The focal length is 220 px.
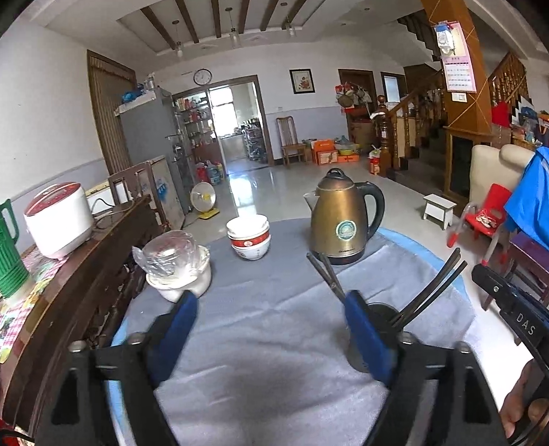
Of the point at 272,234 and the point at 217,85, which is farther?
the point at 217,85

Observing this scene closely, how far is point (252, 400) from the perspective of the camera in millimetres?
277

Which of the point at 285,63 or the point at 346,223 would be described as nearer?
the point at 346,223

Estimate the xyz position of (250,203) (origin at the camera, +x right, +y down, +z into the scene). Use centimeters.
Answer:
(-30.6, -24.8, 288.6)

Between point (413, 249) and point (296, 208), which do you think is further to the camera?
point (296, 208)

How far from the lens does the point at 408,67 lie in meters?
3.842

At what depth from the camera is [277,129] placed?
4379 millimetres

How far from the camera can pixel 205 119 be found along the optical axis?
4.046 m

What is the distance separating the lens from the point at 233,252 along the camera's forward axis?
70.8 cm

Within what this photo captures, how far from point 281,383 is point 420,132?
372.3cm

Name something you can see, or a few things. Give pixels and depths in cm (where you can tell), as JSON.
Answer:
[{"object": "rice cooker", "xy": [59, 218]}, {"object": "bronze kettle", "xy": [342, 221], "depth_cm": 51.7}, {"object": "dark wooden sideboard", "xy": [69, 282]}, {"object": "plastic-wrapped white bowl", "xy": [177, 271], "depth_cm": 47.1}, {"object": "grey cloth", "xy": [269, 329], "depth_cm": 41.6}, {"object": "grey utensil cup", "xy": [376, 307]}]

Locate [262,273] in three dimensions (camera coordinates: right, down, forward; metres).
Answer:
(-0.033, 0.135, 0.589)

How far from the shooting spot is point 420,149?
2638 millimetres

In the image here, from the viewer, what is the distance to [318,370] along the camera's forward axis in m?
0.315

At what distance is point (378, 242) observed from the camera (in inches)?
23.90

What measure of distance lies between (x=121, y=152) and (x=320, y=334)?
292.8 centimetres

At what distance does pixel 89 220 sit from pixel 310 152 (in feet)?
14.331

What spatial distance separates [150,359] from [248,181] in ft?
13.063
